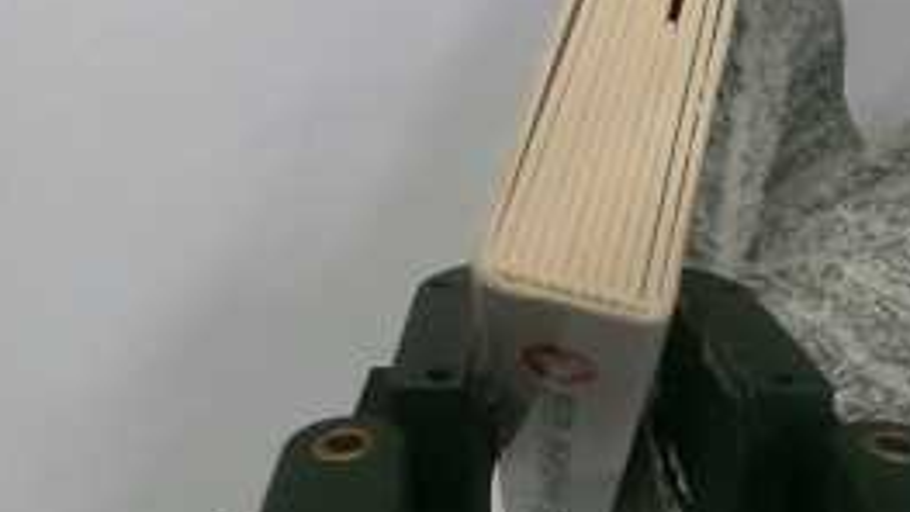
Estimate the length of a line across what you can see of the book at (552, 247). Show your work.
Actual size: about 1.9 cm
Edge pixels: (484, 233), (680, 273)
Size in the image = sqrt((680 - 484)^2 + (273 - 233)^2) = 200 px
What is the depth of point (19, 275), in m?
0.206
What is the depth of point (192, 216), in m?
0.217
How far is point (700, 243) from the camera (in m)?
0.144
